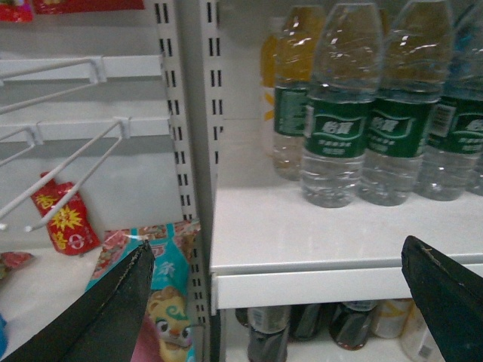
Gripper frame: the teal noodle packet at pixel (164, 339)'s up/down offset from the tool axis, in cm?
down by 32.0 centimetres
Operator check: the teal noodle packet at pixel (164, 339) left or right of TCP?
left
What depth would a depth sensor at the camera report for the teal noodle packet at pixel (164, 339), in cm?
41.6 centimetres
